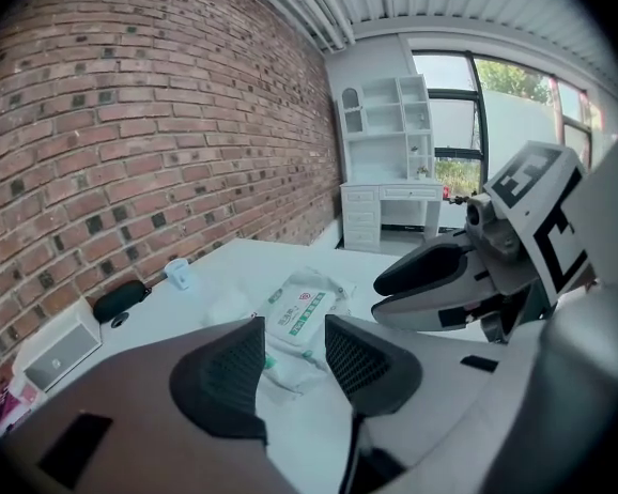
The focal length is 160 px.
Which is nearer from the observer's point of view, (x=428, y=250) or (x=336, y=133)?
(x=428, y=250)

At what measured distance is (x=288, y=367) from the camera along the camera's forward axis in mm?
144

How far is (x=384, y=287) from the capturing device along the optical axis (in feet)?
0.547

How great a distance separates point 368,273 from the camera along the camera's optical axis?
321 mm

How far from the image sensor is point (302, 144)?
1074mm

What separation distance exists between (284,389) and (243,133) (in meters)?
0.856

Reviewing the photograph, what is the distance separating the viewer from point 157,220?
360mm

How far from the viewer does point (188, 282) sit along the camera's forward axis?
33.6 cm

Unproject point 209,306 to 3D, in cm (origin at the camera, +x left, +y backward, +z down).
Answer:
(19.7, -27.8, 12.1)

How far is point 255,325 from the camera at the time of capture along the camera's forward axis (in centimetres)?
8.9

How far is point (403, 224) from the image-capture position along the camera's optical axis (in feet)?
6.889

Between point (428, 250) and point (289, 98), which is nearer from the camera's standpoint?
point (428, 250)

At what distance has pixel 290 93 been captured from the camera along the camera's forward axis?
2.835ft

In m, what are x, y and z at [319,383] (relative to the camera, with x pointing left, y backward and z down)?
(-0.014, -0.148, 0.149)

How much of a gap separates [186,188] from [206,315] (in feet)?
1.462

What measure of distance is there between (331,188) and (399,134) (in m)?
0.972

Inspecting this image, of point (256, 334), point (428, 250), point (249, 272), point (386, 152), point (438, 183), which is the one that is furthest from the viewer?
point (386, 152)

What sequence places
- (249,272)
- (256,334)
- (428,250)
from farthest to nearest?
(249,272) → (428,250) → (256,334)

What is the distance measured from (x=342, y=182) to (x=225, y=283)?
2.148 meters

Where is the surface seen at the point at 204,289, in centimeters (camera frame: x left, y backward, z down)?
(24.2, -32.9, 10.2)

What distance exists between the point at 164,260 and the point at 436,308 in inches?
24.01

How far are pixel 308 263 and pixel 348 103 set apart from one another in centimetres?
206.3

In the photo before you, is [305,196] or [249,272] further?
[305,196]
